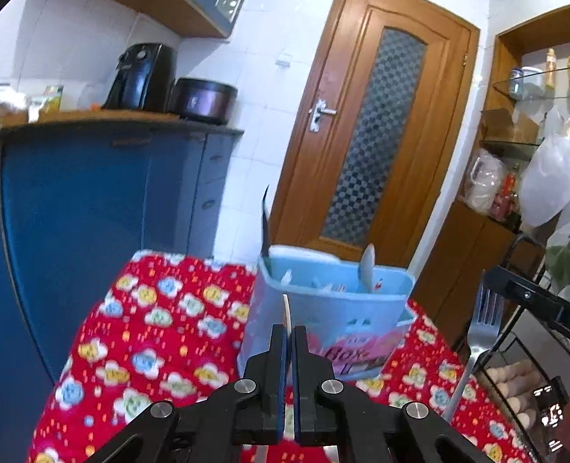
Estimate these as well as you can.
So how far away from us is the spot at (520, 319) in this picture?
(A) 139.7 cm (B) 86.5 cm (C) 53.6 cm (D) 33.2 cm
C
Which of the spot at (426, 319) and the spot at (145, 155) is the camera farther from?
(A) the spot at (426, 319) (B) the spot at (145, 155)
B
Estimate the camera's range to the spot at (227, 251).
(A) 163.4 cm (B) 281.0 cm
A
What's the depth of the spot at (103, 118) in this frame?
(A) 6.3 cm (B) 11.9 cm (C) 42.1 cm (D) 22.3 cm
C
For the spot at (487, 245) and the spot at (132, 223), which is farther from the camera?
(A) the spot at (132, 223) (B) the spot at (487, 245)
B
